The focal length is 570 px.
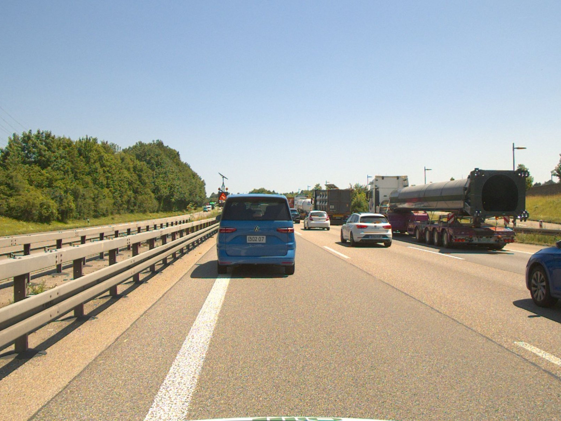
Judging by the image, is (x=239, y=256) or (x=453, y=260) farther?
(x=453, y=260)

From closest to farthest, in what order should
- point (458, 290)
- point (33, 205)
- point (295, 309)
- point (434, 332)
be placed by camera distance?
point (434, 332)
point (295, 309)
point (458, 290)
point (33, 205)

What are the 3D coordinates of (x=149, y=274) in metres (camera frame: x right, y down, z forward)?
(-3.12, 1.46, 13.41)

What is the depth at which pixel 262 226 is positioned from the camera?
41.9 feet

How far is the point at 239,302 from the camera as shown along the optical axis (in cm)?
943

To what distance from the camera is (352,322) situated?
7.74 metres

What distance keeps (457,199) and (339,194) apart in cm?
3510

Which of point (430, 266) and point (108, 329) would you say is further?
point (430, 266)

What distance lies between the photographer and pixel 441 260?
58.6ft

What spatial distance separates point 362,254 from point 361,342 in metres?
13.4

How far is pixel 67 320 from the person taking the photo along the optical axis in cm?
774

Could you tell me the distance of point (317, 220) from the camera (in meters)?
44.1

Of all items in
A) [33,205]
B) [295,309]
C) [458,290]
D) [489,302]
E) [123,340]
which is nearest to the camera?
[123,340]

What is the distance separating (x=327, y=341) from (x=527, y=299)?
4.96 m

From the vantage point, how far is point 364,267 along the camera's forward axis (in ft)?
50.7

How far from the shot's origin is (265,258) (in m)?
12.7

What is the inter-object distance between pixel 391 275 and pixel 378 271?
866mm

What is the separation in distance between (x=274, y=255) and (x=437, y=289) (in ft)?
11.9

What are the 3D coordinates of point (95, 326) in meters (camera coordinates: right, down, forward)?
(-2.44, 1.47, 7.43)

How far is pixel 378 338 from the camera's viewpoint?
22.4ft

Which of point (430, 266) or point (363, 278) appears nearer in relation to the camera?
point (363, 278)

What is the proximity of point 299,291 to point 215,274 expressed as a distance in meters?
3.21

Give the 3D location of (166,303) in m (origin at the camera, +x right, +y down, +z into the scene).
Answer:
(-1.85, 1.45, 9.15)
